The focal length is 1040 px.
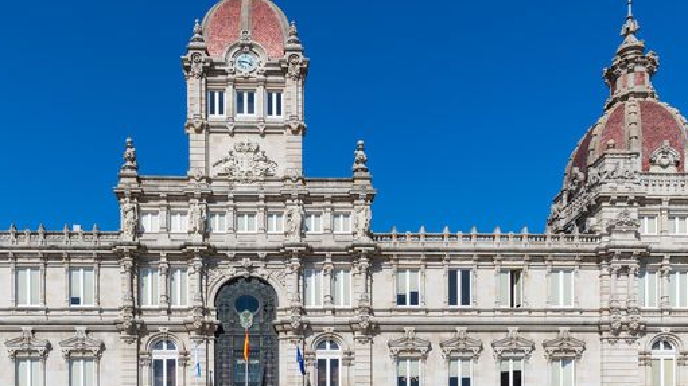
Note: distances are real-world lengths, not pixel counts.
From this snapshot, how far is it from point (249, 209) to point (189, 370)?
11765 millimetres

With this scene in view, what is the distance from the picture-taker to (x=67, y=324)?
69.3 m

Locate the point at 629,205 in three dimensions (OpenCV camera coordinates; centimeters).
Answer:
(1974, 82, 7452)

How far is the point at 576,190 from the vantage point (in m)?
81.6

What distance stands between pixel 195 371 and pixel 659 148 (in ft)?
119

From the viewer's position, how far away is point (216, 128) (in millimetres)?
72938

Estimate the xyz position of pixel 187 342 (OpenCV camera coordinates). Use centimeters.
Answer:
(-1063, 1018, 7021)

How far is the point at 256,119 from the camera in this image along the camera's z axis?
73506 mm

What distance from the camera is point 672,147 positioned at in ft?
252

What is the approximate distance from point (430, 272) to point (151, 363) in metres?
20.2

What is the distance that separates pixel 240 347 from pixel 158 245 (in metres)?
9.05

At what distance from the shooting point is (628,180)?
74.8m

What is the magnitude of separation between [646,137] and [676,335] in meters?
14.3

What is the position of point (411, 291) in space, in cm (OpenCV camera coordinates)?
(461, 682, 7309)

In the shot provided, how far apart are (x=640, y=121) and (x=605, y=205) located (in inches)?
305

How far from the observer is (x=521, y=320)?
73110 mm

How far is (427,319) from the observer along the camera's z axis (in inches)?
2851

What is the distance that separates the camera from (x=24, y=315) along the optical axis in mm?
69105
